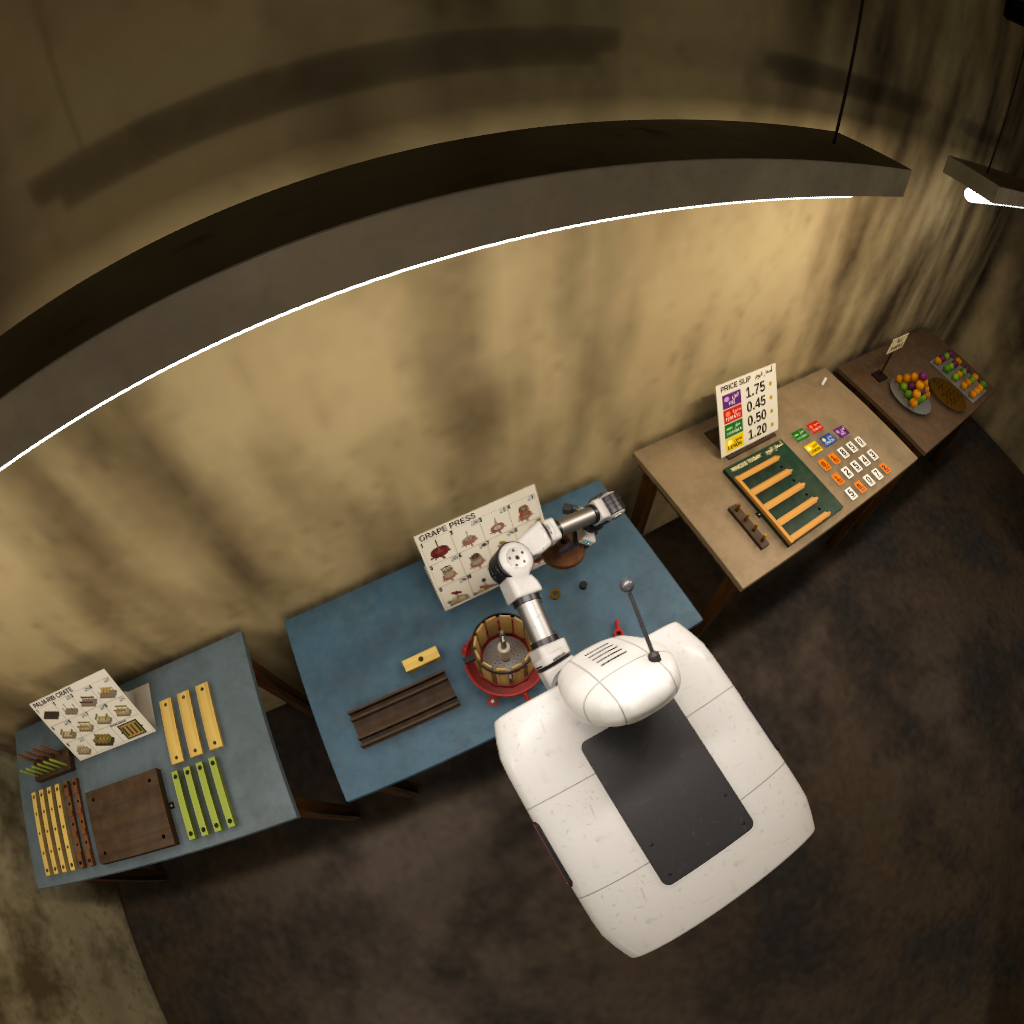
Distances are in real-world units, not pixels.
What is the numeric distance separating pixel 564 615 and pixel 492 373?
81.9 centimetres

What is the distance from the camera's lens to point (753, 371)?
5.962 ft

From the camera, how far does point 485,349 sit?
1262 mm

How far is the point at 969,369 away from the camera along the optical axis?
230.3 cm

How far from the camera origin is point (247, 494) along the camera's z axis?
122.3 centimetres

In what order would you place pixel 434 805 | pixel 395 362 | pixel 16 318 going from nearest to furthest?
pixel 16 318 < pixel 395 362 < pixel 434 805

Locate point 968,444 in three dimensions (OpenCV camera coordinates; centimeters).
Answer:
(377.5, -55.8, 305.0)

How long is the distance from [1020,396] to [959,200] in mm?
2128

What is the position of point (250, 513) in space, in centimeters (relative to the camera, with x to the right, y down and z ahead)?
(-71.0, 0.4, 127.6)

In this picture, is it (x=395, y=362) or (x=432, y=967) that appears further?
(x=432, y=967)

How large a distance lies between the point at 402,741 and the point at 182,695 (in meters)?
0.803

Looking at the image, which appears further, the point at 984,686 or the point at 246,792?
the point at 984,686

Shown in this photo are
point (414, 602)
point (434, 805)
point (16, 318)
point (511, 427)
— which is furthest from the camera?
point (434, 805)

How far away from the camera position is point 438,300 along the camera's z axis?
108.4 centimetres

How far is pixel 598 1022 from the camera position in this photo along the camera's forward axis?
137.0 cm

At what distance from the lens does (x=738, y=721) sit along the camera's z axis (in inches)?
31.46

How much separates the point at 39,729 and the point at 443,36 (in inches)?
101.70

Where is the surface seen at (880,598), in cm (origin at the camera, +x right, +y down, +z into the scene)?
(211.8, 49.7, 240.4)

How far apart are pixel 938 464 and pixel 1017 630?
1387mm

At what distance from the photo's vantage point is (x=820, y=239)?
1.496 m

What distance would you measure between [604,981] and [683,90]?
300.5 centimetres

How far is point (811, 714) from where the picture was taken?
2095mm

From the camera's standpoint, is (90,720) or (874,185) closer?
(874,185)
